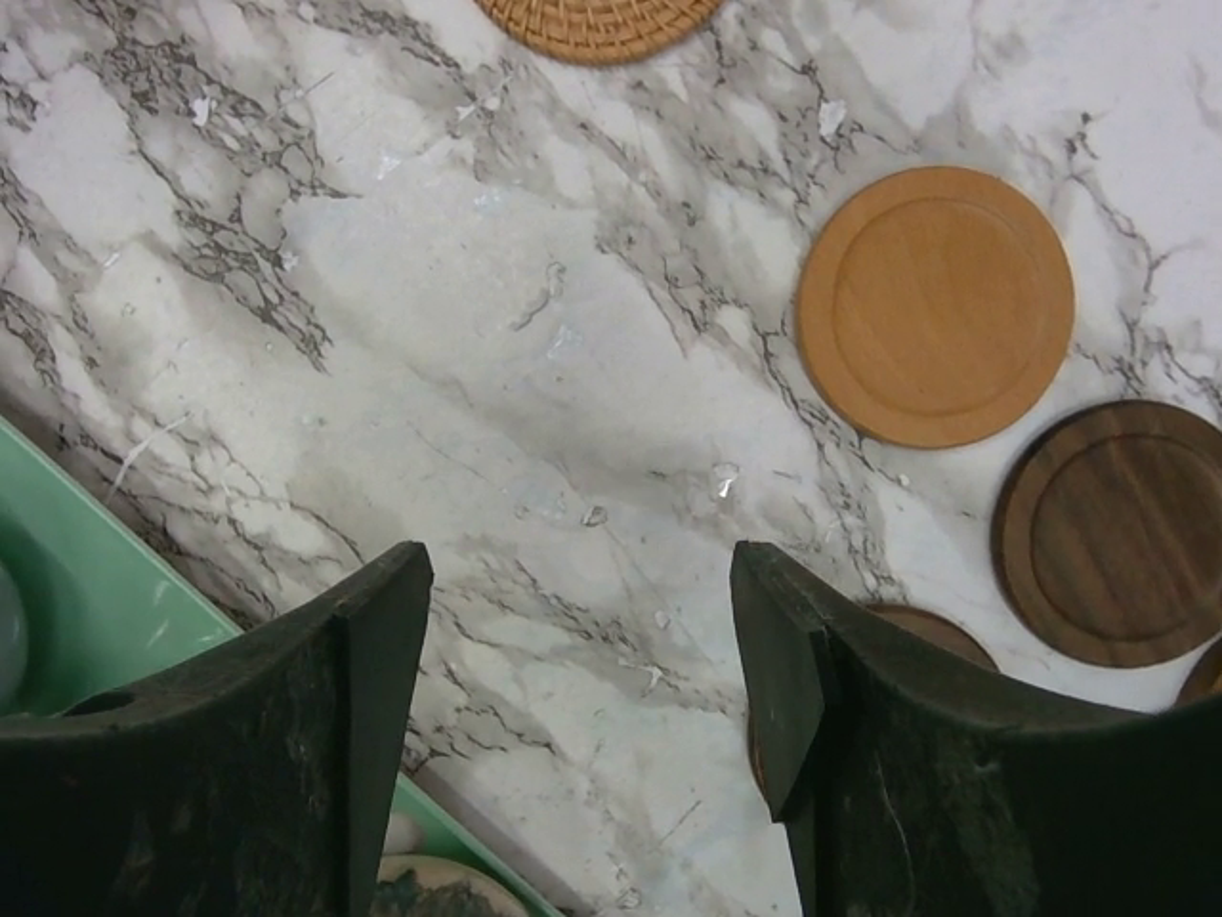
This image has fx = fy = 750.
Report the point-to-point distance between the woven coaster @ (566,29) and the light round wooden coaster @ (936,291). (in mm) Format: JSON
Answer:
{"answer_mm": 145}
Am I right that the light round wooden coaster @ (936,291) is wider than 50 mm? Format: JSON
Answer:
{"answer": true}
